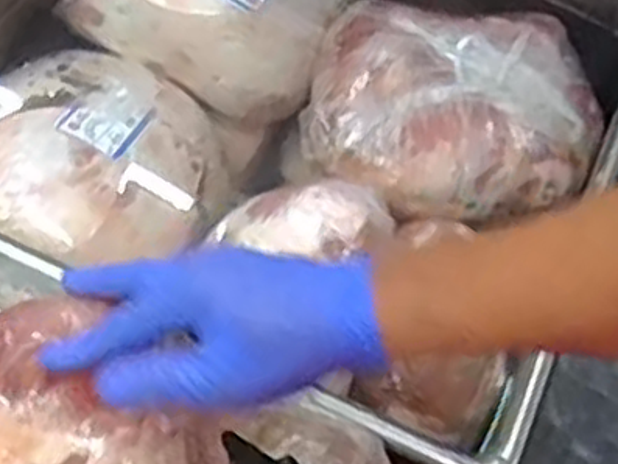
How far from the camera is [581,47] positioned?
3.911 feet

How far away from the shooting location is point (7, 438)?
500 mm

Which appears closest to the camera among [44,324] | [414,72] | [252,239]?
[44,324]

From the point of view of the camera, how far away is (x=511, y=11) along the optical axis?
1.21m

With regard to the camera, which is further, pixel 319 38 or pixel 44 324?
pixel 319 38

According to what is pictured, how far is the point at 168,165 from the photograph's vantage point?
103.5 centimetres

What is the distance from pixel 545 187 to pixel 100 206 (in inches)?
18.43

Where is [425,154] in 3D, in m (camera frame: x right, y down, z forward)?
(0.122, -0.081, 1.055)

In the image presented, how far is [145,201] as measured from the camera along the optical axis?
983 millimetres

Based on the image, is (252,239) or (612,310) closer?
(612,310)

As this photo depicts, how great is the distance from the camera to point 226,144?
1.18 meters

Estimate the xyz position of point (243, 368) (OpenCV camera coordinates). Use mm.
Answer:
(-31, 64, 479)

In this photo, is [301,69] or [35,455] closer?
[35,455]

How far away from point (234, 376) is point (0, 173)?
0.57 m

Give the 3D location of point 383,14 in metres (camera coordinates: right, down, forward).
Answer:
(0.085, -0.245, 1.119)

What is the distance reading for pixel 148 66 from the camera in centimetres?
110.7

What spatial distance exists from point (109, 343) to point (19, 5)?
2.293 feet

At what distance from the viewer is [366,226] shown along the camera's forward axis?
93.0 cm

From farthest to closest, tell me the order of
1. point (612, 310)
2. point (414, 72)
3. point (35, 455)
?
point (414, 72) → point (35, 455) → point (612, 310)

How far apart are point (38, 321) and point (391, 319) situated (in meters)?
0.21

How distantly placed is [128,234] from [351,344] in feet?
1.71

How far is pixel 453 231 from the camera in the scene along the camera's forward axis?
41.41 inches
